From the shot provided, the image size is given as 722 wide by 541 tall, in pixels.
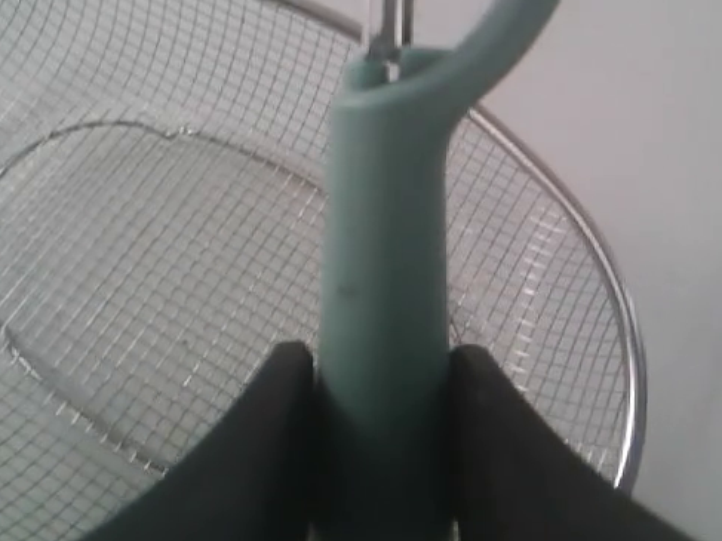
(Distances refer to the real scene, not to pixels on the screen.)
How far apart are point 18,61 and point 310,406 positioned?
256 millimetres

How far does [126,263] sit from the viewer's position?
0.981 ft

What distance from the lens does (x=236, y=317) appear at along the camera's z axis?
297 mm

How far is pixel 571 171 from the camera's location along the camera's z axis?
1.099 feet

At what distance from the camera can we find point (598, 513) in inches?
2.90

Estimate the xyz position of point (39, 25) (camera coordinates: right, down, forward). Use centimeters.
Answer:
(-13.0, -9.9, 29.3)

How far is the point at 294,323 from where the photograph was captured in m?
0.298

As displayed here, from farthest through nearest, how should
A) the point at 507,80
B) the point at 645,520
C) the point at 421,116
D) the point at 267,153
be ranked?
the point at 507,80 → the point at 267,153 → the point at 421,116 → the point at 645,520

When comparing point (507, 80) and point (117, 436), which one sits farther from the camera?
point (507, 80)

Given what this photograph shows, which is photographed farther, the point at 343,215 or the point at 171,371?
the point at 171,371

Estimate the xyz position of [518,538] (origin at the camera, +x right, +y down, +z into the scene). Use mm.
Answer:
(15, 25, 71)

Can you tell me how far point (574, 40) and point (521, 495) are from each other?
328 mm

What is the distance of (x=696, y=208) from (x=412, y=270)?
276 mm

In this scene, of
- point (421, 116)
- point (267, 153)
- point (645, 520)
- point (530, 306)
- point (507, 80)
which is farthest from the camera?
point (507, 80)

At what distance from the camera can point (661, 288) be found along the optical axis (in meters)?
0.320

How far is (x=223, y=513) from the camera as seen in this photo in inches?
2.92

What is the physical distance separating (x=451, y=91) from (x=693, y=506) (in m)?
0.252

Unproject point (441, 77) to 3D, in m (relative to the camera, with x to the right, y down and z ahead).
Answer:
(0.011, -0.027, 0.102)

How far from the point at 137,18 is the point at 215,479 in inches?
10.17

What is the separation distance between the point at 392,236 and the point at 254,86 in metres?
0.223

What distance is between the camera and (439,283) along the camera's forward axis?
10.5cm

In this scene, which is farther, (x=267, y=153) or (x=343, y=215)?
(x=267, y=153)

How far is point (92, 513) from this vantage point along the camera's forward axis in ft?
0.884
